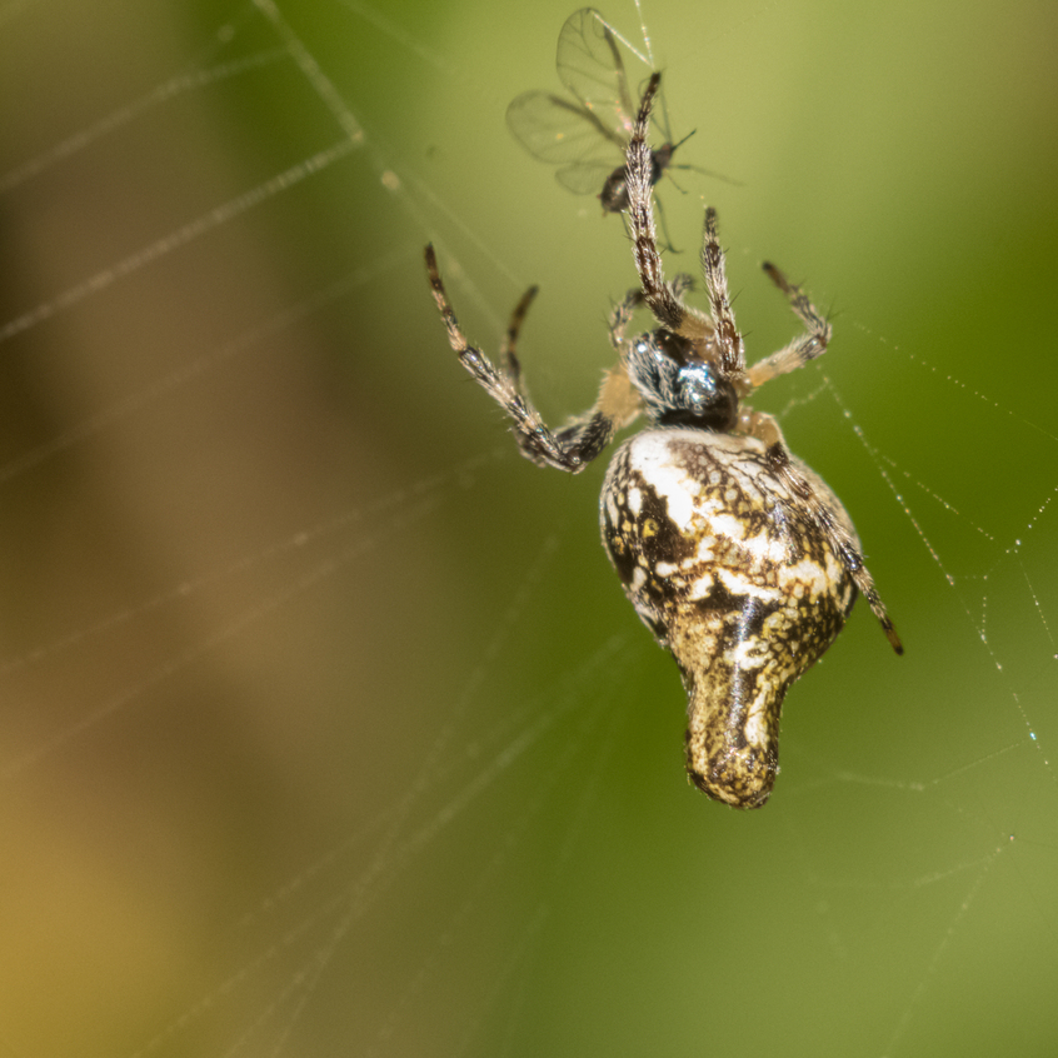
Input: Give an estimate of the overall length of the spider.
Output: 1.0 cm
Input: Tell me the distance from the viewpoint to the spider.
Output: 1.7 cm
